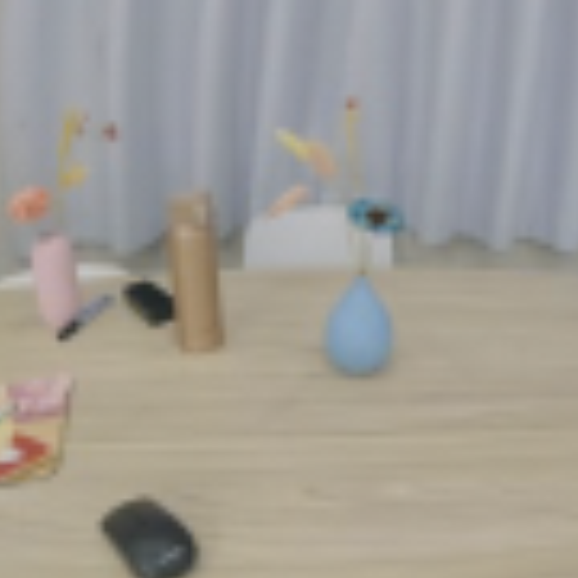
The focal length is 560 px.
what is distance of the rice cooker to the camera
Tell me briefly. I can't tell, because I don't see any rice cooker.
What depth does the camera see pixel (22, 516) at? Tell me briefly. Roughly 19.1 inches from the viewpoint.
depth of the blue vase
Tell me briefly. Approximately 26.3 inches.
